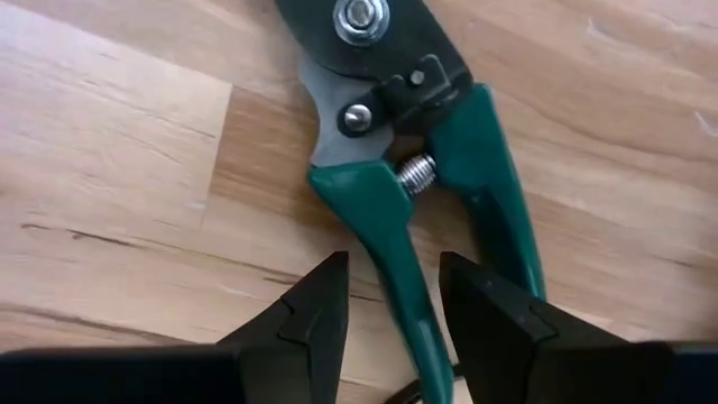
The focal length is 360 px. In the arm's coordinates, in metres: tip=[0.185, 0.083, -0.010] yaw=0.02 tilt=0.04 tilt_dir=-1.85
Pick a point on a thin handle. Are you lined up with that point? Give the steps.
Thin handle: pixel (357, 186)
Spot straight below the gripper: (401, 263)
Error right in the image: about -0.012 m
Error up in the image: about 0.026 m
Image right, in the arm's axes = (cos(yaw), sin(yaw)) = (cos(0.02), sin(0.02)) = (1.000, 0.020)
Image up, in the arm's axes = (-sin(yaw), cos(yaw)) = (-0.020, 1.000)
Move = error right * image right + error up * image up = -0.012 * (1.000, 0.020) + 0.026 * (-0.020, 1.000) = (-0.013, 0.026) m
Target = tip + move = (0.185, 0.083) + (-0.013, 0.026) = (0.172, 0.109) m
Distance to move = sqrt((-0.013)^2 + 0.026^2) = 0.029 m
Lined up (within 0.02 m)? 0.029 >= 0.02, so no
